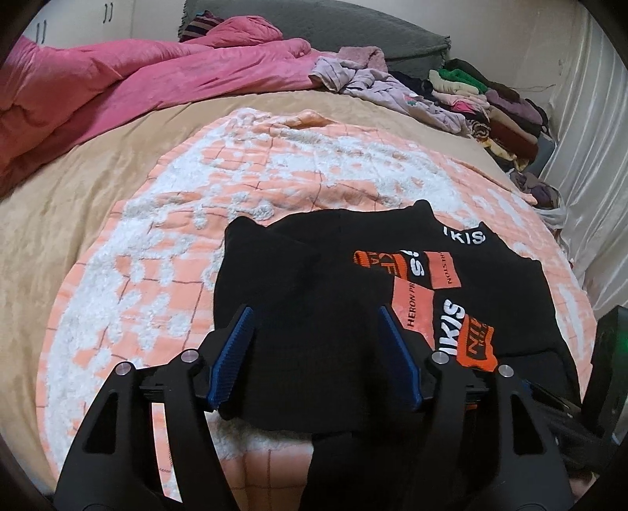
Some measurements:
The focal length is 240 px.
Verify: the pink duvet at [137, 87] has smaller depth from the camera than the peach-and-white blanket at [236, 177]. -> No
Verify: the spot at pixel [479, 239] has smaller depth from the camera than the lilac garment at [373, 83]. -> Yes
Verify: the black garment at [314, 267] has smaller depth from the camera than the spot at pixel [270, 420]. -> No
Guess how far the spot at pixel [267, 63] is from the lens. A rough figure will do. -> Approximately 0.62 m.
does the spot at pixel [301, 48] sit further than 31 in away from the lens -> Yes
